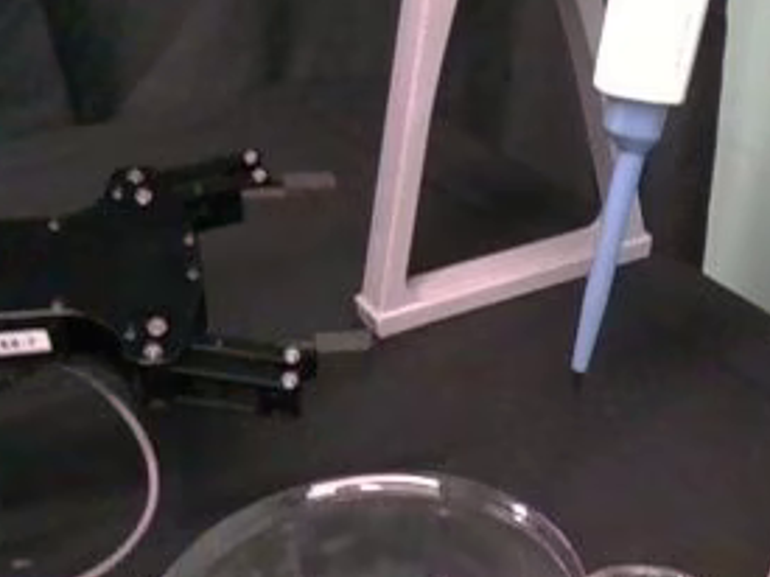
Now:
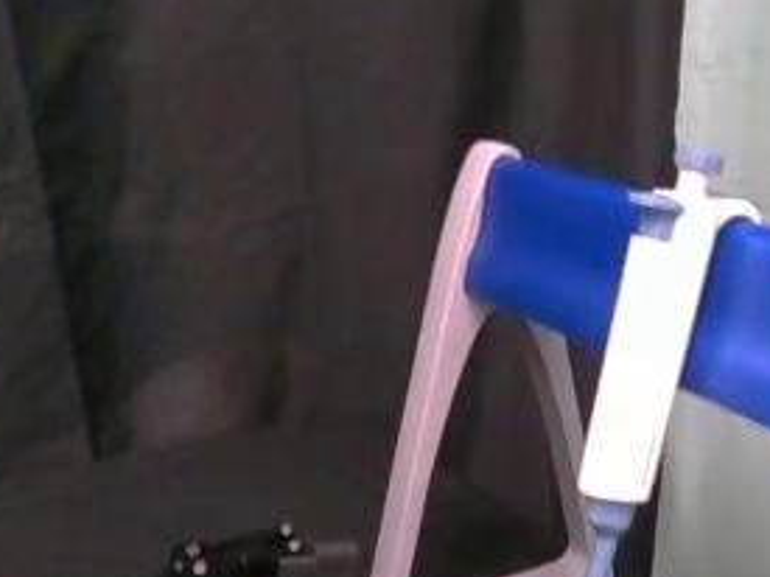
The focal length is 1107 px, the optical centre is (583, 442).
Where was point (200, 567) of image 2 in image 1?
[143, 195]
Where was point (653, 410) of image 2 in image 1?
out of view
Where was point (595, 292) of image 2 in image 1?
out of view
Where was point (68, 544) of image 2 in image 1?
[47, 213]
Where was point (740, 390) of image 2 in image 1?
out of view
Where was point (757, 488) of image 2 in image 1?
out of view
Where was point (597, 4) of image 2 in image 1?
out of view
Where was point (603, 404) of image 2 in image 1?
out of view
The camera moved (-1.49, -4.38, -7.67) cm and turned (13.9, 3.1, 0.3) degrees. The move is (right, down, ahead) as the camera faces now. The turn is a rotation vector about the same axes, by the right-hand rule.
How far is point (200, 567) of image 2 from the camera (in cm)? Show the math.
Same point in image 1: (143, 195)
Lens distortion: small
Without the rotation = (143, 195) rotated by (-13.9, -3.1, -0.3) degrees = (83, 468)
Disparity in x = 83 - 200 = -117 px
Pixels from centre = 83 - 583 = -500 px
Depth = (focal length * move right - pixels from centre * move ahead) / disparity = (1107 * (-1.49) - (-500) * (-7.67)) / (-117) = (-1649.43 - 3835) / (-117) = -5484.43 / (-117) = 46.9 cm
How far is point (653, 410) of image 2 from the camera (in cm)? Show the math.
Same point in image 1: out of view, so can't triangulate
Estimated depth ≈ 42.7 cm
